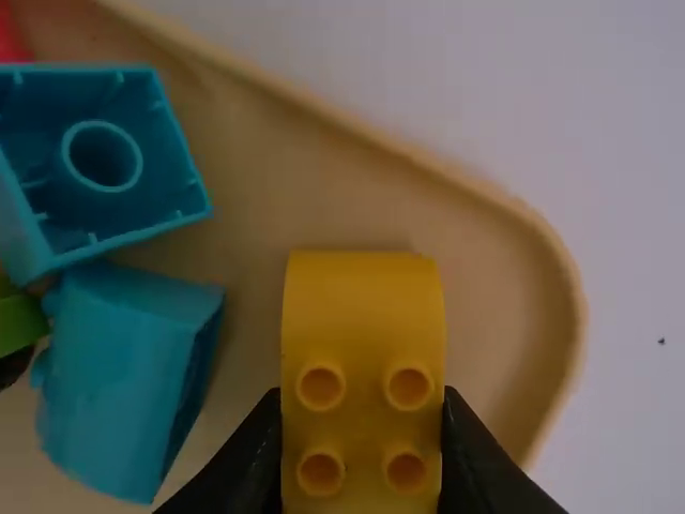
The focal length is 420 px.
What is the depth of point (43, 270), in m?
0.068
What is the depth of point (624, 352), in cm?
11.4
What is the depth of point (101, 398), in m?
0.078
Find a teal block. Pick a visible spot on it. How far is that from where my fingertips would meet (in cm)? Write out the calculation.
Where the fingertips would meet: at (353, 412), depth ≈ 9.5 cm
Teal block: at (194, 209), depth ≈ 8.6 cm
Ahead = object depth − fingertip depth = 8.6 − 9.5 = -0.9 cm
Right of the fingertips ≈ -3.3 cm
Down from the fingertips ≈ -4.5 cm
Total distance = √(ahead² + right² + down²) = √((-0.9)² + (-3.3)² + (-4.5)²) = 5.7 cm
